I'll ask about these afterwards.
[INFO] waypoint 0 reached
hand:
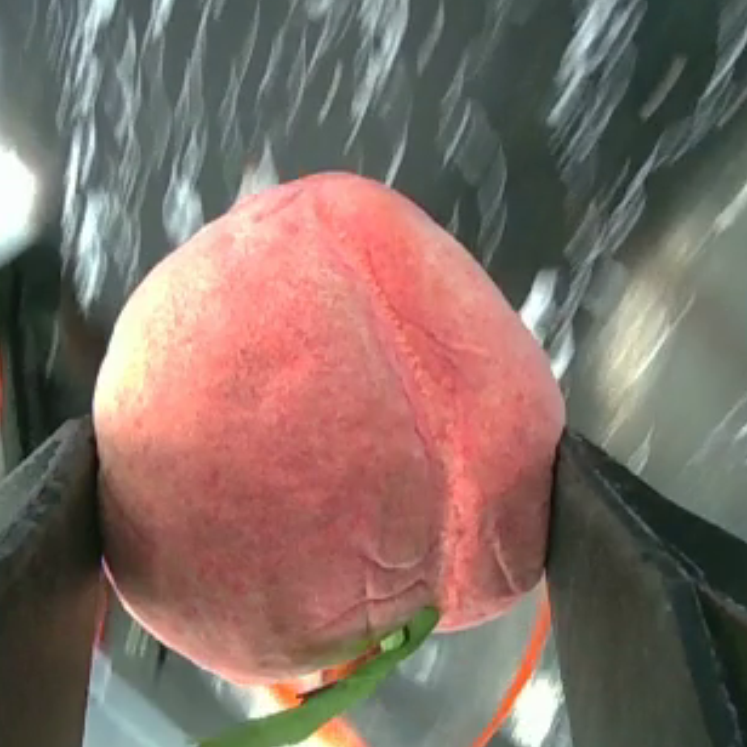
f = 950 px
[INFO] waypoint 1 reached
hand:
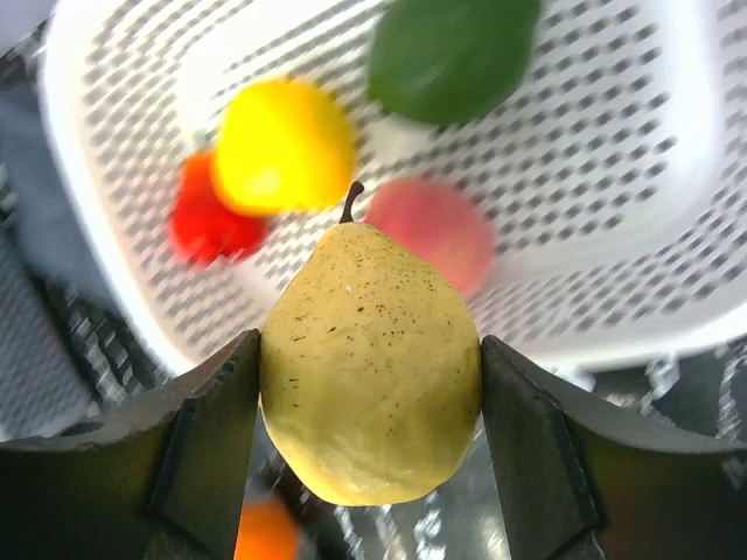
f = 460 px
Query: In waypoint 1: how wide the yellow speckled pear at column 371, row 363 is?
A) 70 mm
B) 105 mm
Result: A
